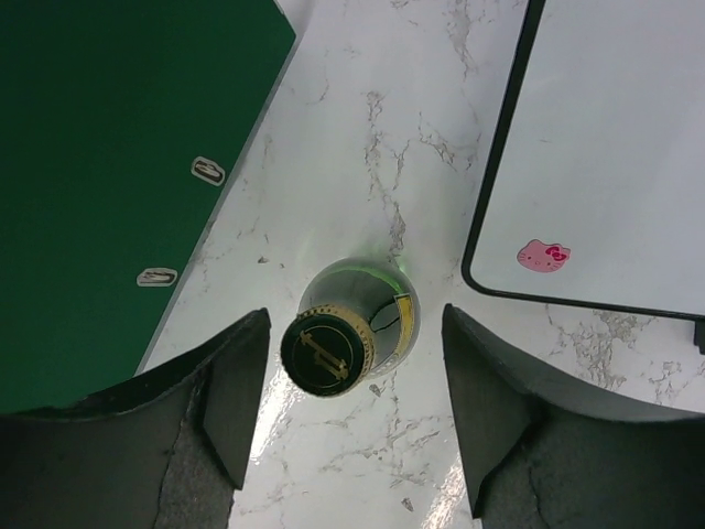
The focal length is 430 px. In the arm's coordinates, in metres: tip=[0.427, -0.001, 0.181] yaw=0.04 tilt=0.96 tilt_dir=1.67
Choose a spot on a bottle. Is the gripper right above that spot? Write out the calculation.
Bottle: pixel (354, 330)
Going straight down, the gripper lands at: (354, 320)
Error right in the picture ≈ 0.002 m
Error up in the picture ≈ -0.002 m
Picture right, in the arm's axes = (cos(yaw), sin(yaw)) = (cos(0.04), sin(0.04)) = (0.999, 0.040)
Picture up, in the arm's axes = (-sin(yaw), cos(yaw)) = (-0.040, 0.999)
Move = error right × picture right + error up × picture up = 0.002 × (0.999, 0.040) + (-0.002) × (-0.040, 0.999) = (0.002, -0.002) m
Goal = tip + move = (0.427, -0.001) + (0.002, -0.002) = (0.429, -0.003) m
Length of the move = √(0.002² + (-0.002)²) = 0.003 m
Lined up (within 0.02 m)? 0.003 < 0.02, so yes
